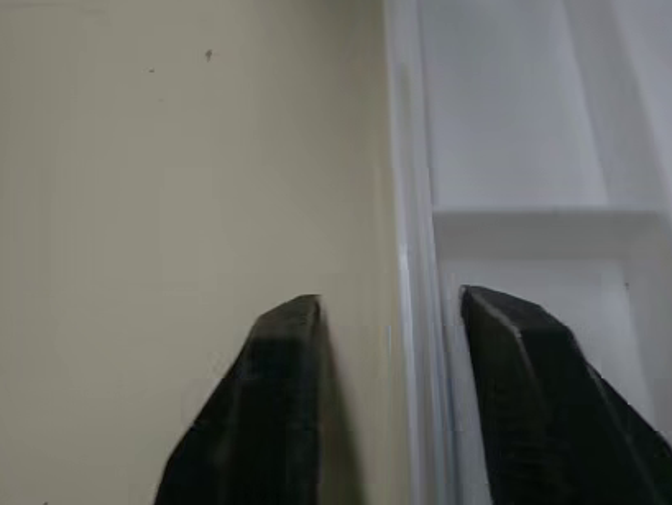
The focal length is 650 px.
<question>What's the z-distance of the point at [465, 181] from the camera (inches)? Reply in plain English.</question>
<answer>The camera is 4.3 inches from the point at [465, 181].</answer>
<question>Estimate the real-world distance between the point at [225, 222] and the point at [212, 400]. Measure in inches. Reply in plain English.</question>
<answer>Estimated: 1.9 inches.</answer>
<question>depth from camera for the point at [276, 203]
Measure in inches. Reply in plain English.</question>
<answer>The point at [276, 203] sits about 4.7 inches away.</answer>
